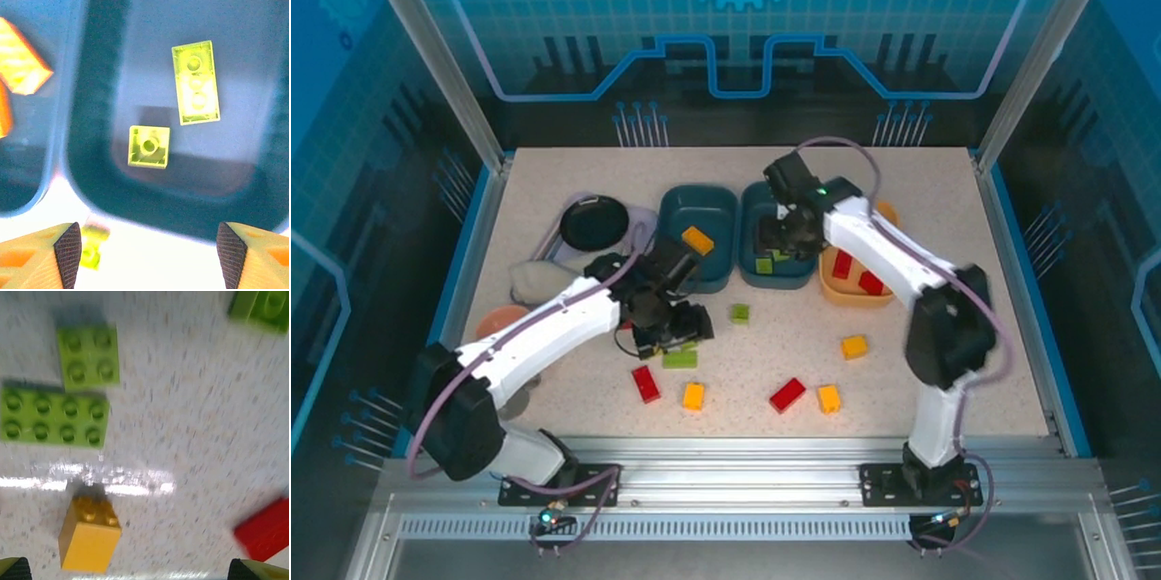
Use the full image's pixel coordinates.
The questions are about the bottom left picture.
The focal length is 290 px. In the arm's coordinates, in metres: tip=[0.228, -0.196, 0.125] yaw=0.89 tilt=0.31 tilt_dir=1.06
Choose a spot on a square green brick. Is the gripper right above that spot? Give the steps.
Square green brick: at (88, 356)
Going straight down, the gripper lands at: (78, 451)
Offset right in the picture ≈ 0.006 m
Offset up in the picture ≈ 0.061 m
Picture right, in the arm's axes = (cos(yaw), sin(yaw)) = (cos(0.89), sin(0.89)) = (0.629, 0.777)
Picture up, in the arm's axes = (-sin(yaw), cos(yaw)) = (-0.777, 0.629)
Move = offset right · picture right + offset up · picture up = 0.006 · (0.629, 0.777) + 0.061 · (-0.777, 0.629) = (-0.044, 0.043) m
Goal = tip + move = (0.228, -0.196) + (-0.044, 0.043) = (0.184, -0.153) m
Length of the move = √((-0.044)² + 0.043²) = 0.062 m
Lined up (within 0.02 m)? 0.062 ≥ 0.02, so no
